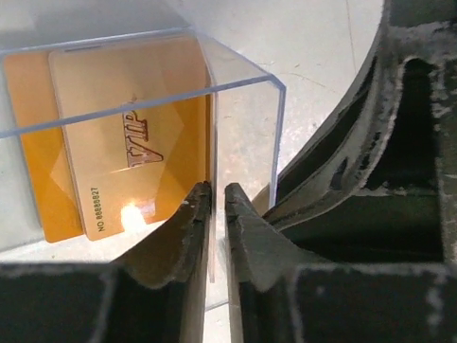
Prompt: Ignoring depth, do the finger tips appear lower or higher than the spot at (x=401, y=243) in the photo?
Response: In the photo, the finger tips appear higher than the spot at (x=401, y=243).

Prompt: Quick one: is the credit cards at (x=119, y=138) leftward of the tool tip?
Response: Yes

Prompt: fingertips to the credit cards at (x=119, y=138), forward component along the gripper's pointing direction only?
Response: Roughly 0.025 m ahead of the tips.

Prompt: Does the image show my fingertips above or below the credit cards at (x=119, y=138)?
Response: The fingertips appear below the credit cards at (x=119, y=138) in the image.

